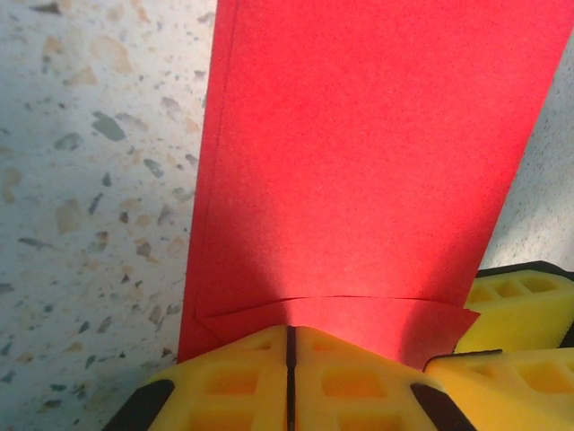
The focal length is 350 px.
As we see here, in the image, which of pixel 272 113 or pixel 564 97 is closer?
pixel 272 113

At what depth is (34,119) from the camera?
4.7 centimetres

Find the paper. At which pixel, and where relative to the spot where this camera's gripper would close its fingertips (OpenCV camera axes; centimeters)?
(377, 162), offset (2.2, -4.8, -0.3)

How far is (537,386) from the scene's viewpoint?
95 mm

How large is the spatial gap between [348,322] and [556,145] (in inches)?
8.23

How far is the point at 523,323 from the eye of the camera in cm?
12.2

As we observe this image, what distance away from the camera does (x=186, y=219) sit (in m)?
0.07

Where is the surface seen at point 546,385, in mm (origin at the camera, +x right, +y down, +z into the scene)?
(70, 46, 94)

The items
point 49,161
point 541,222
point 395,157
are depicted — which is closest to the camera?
point 49,161

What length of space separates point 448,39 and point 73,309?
0.333ft

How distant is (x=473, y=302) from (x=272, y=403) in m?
0.10

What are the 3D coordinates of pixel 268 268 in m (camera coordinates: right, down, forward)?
(-0.004, 0.012, 0.082)

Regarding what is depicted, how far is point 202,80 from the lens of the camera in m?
0.06

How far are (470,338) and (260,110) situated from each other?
4.32 inches

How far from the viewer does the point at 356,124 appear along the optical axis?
8.3 centimetres

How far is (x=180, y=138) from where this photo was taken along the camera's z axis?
0.06 metres

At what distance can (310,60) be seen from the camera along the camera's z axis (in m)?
0.07

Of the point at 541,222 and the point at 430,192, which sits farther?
the point at 541,222
